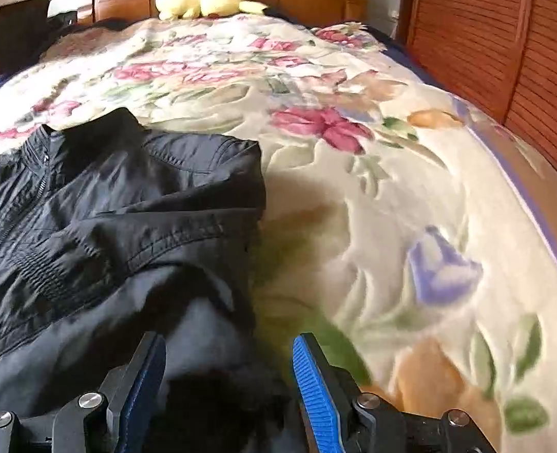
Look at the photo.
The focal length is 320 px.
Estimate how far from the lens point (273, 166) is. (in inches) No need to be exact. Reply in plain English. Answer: Point (273, 166) sits about 12 inches away.
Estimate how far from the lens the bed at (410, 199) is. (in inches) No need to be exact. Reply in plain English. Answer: The bed at (410, 199) sits about 12 inches away.
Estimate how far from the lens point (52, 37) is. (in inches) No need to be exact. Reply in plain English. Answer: Point (52, 37) sits about 39 inches away.
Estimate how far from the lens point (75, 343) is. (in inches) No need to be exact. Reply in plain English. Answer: Point (75, 343) sits about 5 inches away.
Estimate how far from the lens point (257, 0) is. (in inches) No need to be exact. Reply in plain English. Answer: Point (257, 0) sits about 46 inches away.
